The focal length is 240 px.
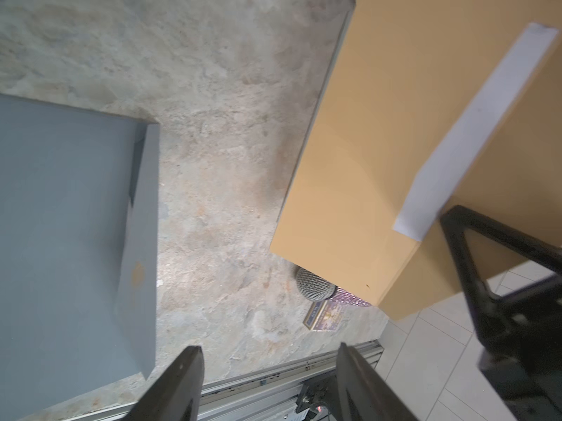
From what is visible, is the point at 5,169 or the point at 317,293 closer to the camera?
the point at 5,169

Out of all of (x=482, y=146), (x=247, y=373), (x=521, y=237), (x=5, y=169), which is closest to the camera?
(x=5, y=169)

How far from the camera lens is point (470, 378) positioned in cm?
59.8

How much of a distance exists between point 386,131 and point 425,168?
0.136 ft

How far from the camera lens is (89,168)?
150 mm

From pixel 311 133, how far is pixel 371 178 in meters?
0.065

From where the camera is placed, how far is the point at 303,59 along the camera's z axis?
0.231 meters

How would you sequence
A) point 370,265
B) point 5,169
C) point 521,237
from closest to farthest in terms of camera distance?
point 5,169 < point 521,237 < point 370,265

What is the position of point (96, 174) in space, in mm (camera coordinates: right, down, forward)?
(-124, -22, 153)

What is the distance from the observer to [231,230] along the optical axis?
239 mm

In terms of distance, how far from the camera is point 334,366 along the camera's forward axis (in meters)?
0.507

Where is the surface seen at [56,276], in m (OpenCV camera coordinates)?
(-0.156, 0.043, 0.154)

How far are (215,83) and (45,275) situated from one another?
0.576 feet

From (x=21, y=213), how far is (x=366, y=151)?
0.244 metres

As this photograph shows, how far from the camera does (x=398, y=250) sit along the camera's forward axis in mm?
213

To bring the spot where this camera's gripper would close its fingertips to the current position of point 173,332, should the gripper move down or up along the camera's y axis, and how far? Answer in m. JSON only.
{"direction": "down", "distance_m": 0.063}

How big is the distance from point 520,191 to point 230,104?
0.720ft

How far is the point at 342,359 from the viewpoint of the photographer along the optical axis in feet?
0.280

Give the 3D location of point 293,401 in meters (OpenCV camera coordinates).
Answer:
(0.023, 0.355, 0.450)

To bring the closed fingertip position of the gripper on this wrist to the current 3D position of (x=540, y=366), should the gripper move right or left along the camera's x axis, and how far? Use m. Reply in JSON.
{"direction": "right", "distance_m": 0.144}

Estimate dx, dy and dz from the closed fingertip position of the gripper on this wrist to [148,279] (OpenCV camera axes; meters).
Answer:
(-0.110, 0.001, 0.102)

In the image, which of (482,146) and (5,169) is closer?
(5,169)

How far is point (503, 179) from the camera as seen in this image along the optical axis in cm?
17.3

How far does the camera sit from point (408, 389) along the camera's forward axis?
0.677 m

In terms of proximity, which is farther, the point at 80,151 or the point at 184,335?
the point at 184,335

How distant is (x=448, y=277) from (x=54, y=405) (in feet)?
1.116

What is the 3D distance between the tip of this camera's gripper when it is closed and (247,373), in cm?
29.7
